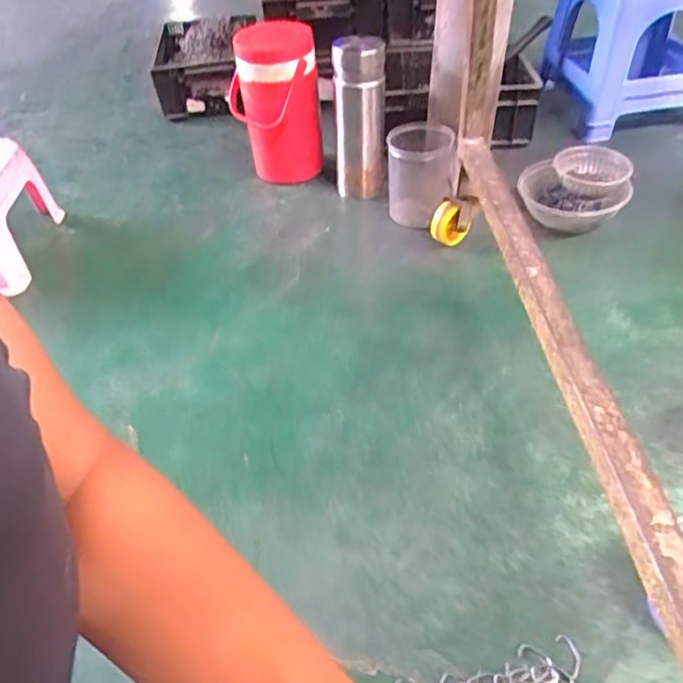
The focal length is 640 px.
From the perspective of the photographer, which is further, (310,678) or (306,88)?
(306,88)

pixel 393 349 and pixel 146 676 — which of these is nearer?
pixel 146 676

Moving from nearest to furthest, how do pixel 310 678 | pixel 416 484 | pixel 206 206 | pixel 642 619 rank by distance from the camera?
pixel 310 678 → pixel 642 619 → pixel 416 484 → pixel 206 206

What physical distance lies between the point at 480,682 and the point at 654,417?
379mm

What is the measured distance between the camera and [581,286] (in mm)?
1078

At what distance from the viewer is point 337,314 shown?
2.917 ft

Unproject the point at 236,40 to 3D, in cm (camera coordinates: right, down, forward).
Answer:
(-17.2, -49.3, 104.3)

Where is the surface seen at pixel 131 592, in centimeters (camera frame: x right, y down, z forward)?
(-9.8, 11.7, 29.7)

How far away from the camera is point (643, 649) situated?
1.796 feet

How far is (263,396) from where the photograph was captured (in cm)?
81.3

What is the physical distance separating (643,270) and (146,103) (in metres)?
1.142

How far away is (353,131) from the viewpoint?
1051 millimetres

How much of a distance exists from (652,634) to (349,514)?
0.291m

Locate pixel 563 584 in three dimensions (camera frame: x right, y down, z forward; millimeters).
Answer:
(207, 227, 595)

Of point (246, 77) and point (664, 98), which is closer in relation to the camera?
point (246, 77)

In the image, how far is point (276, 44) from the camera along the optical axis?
103.8cm

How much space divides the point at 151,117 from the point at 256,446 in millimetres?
954

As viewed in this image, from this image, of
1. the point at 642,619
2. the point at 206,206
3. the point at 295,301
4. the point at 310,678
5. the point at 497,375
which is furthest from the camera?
the point at 206,206

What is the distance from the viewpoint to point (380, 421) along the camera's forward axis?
2.484 ft

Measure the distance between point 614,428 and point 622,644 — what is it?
0.637 feet

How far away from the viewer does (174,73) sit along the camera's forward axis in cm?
131.4

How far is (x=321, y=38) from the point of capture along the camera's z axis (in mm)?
1167

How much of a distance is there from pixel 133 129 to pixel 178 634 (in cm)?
129.0
